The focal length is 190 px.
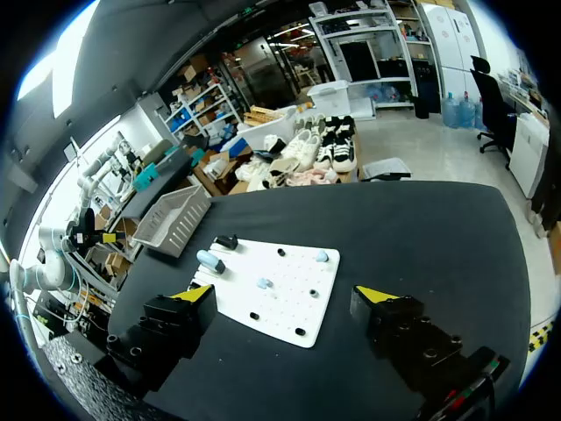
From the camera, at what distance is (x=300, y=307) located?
24.7 cm

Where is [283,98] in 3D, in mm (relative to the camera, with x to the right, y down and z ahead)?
(-21, -2791, 3588)

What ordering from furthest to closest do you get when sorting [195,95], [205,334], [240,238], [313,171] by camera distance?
[195,95] > [313,171] > [240,238] > [205,334]

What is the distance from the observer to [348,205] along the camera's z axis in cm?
34.9

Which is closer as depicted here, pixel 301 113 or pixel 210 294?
pixel 210 294

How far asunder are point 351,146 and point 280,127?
1.627 ft

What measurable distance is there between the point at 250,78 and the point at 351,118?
3.139 m

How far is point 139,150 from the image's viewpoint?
122.61 inches

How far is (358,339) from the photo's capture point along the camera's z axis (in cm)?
18.9

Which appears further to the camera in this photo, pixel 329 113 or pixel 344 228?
pixel 329 113

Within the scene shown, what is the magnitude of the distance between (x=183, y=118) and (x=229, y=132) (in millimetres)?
1516

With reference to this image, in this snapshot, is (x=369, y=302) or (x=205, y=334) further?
(x=205, y=334)

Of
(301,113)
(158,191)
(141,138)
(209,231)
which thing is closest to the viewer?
(209,231)

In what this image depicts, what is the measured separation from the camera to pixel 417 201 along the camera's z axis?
11.16 inches

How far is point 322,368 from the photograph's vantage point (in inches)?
7.11

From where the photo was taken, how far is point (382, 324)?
0.064 m

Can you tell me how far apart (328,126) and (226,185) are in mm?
1199

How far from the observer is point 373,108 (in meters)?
1.146

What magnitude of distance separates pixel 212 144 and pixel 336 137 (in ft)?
10.487

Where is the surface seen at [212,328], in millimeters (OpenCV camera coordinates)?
(-132, 199, 279)

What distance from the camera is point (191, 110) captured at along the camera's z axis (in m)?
3.168

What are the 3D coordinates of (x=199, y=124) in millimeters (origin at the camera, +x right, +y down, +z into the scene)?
(-1882, -2130, 3387)

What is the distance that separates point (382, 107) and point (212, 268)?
3.327 m
